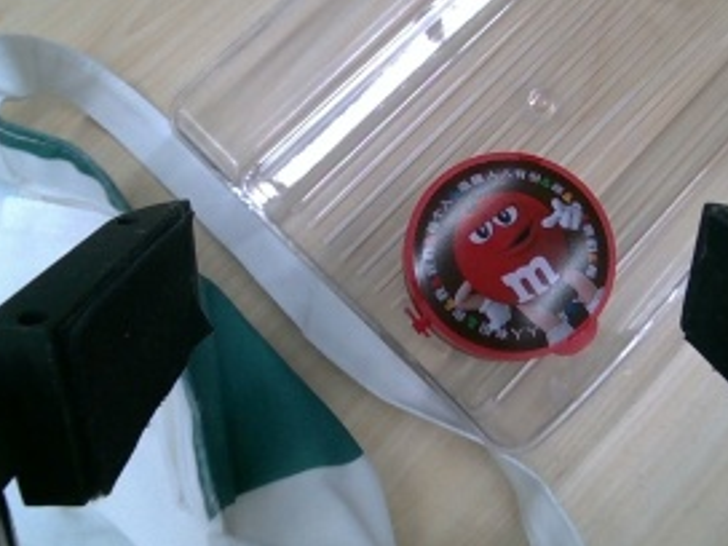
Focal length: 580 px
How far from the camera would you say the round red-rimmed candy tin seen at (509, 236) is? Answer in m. 0.176 metres
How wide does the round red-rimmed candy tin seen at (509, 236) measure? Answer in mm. 63 millimetres
